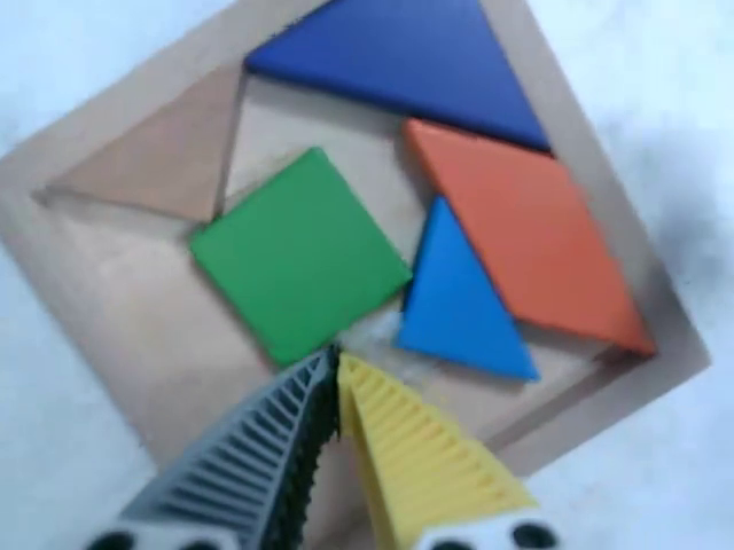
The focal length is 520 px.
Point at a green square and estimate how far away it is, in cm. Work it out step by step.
Location: (299, 253)
Opposite edges: (251, 194), (348, 327)
Size in the image = sqrt((348 - 251)^2 + (327 - 194)^2) = 165 px
Actual size: about 3.6 cm
Distance from the camera = focal length * actual size / size in the image = 520 * 3.6 / 165 = 11.3 cm
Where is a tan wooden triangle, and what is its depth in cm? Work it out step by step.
Location: (162, 159)
Opposite edges: (143, 122), (210, 217)
Size in the image = sqrt((210 - 143)^2 + (217 - 122)^2) = 116 px
Actual size: about 2.5 cm
Distance from the camera = focal length * actual size / size in the image = 520 * 2.5 / 116 = 11.2 cm
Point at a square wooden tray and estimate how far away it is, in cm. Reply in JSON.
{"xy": [614, 228], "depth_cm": 11.6}
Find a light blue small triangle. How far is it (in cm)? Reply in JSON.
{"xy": [459, 299], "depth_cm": 11.5}
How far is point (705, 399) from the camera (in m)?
0.129
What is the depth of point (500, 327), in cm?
11.6
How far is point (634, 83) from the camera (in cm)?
12.2
